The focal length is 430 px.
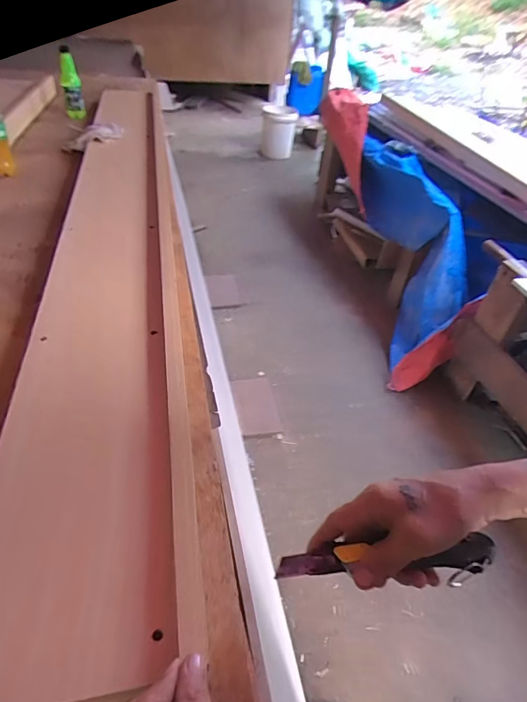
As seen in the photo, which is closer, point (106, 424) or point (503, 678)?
point (106, 424)

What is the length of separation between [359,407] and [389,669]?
0.87 metres

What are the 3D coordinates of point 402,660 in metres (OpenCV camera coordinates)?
(0.363, 0.808, 1.122)

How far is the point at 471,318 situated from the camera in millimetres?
1693

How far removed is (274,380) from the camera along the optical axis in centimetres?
179.7

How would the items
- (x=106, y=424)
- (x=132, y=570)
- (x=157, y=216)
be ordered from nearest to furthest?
1. (x=132, y=570)
2. (x=106, y=424)
3. (x=157, y=216)

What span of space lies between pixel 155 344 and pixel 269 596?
90.8 centimetres

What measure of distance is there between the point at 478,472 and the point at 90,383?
0.46m

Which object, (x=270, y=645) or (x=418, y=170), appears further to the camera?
(x=418, y=170)

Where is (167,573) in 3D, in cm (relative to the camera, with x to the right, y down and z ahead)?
(-8.4, 19.6, 37.9)

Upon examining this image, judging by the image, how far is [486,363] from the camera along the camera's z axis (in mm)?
1728

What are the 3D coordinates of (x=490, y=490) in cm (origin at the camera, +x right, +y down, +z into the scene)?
(17.6, 10.8, 33.3)

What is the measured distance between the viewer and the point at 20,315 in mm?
683

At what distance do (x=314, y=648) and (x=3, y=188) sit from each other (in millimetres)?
1382

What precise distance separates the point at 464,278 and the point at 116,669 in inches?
72.52

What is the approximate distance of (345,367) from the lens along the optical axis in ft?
6.82

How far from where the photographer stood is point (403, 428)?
5.492ft

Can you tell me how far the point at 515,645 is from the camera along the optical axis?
3.763ft

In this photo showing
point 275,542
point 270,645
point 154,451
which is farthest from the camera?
point 275,542

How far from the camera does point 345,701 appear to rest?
3.428 feet

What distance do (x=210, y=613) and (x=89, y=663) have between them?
0.339 ft

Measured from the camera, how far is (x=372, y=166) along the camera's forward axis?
2156 mm

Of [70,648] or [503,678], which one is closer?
[70,648]
